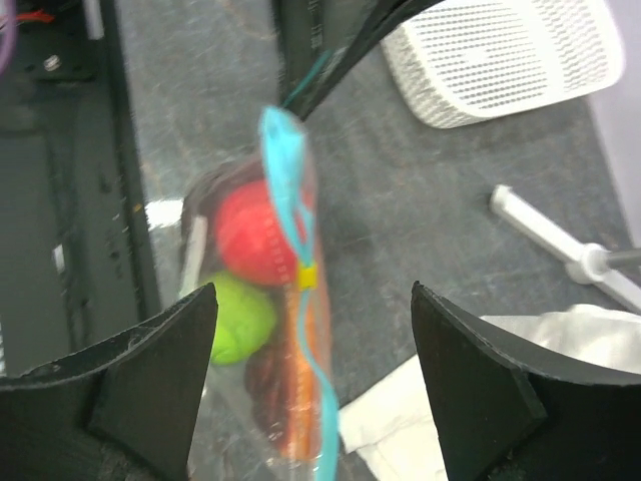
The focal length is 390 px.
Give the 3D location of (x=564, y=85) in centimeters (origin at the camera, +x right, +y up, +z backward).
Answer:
(38.9, 24.7, -61.3)

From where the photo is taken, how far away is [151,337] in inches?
3.76

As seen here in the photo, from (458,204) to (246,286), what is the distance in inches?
13.67

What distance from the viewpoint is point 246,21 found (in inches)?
18.70

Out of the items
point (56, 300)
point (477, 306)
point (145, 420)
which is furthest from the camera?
point (477, 306)

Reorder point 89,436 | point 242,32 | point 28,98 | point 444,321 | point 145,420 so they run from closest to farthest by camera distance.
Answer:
point 89,436 → point 145,420 → point 444,321 → point 28,98 → point 242,32

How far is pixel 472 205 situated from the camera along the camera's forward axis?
1.740ft

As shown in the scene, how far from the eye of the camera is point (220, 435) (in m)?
0.38

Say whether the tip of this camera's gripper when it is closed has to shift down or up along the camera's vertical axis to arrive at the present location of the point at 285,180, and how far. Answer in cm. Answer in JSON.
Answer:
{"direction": "up", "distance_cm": 5.0}

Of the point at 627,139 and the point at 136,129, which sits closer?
the point at 136,129

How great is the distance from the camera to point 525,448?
0.07 m

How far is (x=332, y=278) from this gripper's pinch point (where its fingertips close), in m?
0.30

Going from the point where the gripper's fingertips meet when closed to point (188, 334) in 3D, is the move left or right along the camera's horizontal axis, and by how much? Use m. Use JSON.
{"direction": "left", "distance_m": 0.036}

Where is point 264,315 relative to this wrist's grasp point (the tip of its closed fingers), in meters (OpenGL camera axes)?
(-0.038, -0.034, -0.140)

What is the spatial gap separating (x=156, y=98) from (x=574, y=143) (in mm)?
617

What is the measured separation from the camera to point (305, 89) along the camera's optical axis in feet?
0.68

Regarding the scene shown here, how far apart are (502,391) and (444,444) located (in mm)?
47

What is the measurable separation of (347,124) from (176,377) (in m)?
0.43

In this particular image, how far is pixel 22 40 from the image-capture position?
0.38 meters

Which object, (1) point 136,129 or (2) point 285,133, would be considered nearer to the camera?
(2) point 285,133

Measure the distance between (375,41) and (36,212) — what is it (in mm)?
343

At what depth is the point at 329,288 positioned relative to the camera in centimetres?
44.4

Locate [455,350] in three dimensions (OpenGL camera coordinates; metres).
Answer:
(0.036, -0.029, -0.103)

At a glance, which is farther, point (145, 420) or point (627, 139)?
point (627, 139)

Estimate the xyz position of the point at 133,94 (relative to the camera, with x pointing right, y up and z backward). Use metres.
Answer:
(-0.198, 0.157, -0.416)

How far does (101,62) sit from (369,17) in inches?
13.75

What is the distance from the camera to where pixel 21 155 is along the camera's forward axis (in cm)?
36.9
